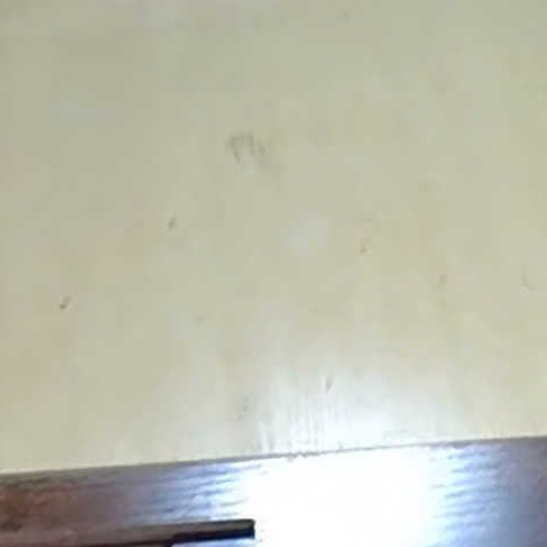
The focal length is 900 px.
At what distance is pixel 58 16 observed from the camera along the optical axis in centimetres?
68.1

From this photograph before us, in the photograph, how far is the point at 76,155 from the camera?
0.617 meters

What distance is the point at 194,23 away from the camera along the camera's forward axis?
0.667 metres

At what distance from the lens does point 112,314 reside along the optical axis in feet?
1.854

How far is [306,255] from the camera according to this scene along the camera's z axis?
57.1 cm

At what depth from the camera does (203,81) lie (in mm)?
634

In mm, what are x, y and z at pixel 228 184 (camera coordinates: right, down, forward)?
(-29, -59, 601)

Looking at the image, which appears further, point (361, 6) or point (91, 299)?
point (361, 6)

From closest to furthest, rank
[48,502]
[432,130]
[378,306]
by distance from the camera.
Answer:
[48,502] < [378,306] < [432,130]

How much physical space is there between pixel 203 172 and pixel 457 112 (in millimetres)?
177

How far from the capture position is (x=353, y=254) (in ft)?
1.852

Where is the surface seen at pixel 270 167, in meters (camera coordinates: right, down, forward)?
(-0.001, -0.071, 0.607)

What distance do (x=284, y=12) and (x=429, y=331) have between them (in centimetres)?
27.7

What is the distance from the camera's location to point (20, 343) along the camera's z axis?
0.558 m

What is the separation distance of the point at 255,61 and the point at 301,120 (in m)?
0.059

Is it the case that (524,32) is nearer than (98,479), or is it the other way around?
(98,479)

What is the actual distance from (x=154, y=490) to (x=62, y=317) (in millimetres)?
284

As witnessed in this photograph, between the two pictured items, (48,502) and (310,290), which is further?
(310,290)

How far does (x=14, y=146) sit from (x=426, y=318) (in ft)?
0.998

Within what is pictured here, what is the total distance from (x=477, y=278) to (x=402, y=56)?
18.8cm

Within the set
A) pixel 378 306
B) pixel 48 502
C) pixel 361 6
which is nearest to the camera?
pixel 48 502

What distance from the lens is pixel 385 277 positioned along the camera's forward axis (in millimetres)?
555

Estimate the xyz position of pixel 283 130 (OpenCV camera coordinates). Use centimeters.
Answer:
(0.7, -9.8, 61.9)
